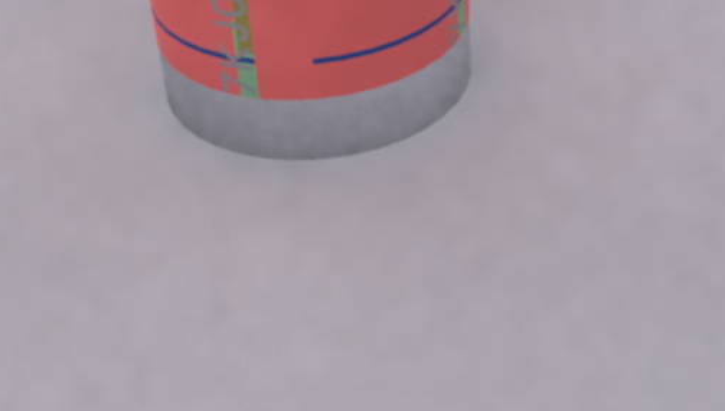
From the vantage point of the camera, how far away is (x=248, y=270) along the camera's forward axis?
0.991 feet

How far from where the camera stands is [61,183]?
33.0 centimetres

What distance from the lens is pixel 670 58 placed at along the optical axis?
0.353 metres

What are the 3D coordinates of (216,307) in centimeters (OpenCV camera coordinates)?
(-2.7, 1.9, 29.4)

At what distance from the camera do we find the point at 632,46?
1.175ft

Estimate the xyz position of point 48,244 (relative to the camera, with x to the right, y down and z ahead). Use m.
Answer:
(-0.062, 0.008, 0.313)

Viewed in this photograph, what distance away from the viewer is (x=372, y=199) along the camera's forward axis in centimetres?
31.8

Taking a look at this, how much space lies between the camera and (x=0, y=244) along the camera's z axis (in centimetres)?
31.4

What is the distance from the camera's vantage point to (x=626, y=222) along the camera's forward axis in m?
0.306

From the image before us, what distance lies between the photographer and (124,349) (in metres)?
0.286

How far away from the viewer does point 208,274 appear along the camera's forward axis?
302 mm
